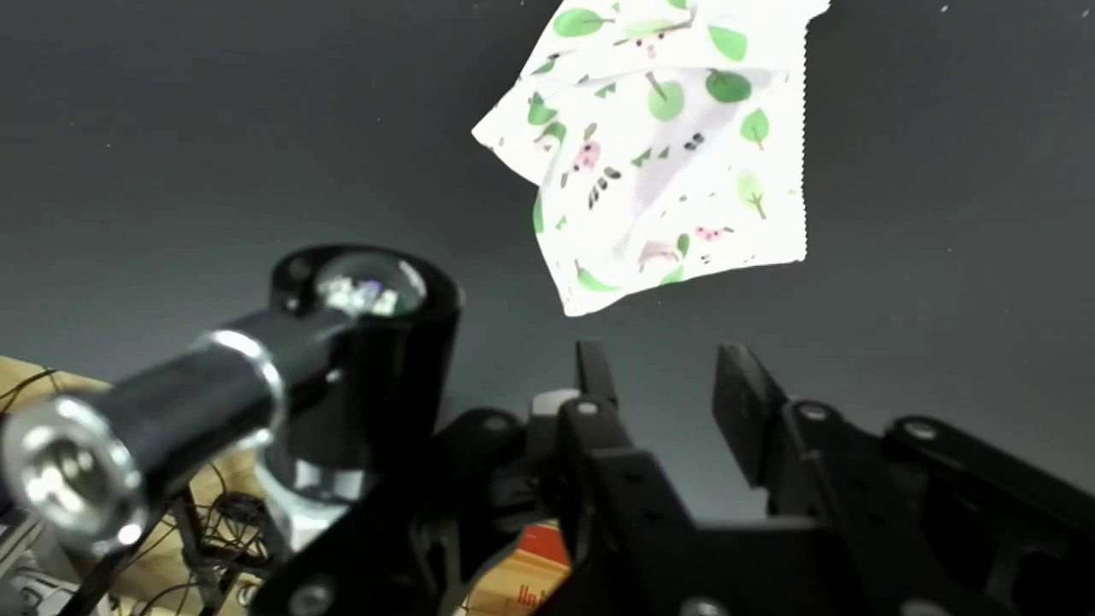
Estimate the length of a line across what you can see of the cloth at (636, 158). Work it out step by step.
True span ~ 13.2 cm
Endpoints: (499, 158), (802, 158)
Span in pixels = 802 - 499 = 303 px
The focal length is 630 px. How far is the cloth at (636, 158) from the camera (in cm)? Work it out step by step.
Distance = focal length * true span / span in pixels = 630 * 13.2 / 303 = 27.4 cm
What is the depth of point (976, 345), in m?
0.312
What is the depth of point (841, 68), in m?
0.242
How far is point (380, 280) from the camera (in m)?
0.131
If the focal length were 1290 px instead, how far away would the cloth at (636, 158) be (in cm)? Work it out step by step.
Distance = focal length * true span / span in pixels = 1290 * 13.2 / 303 = 56.2 cm
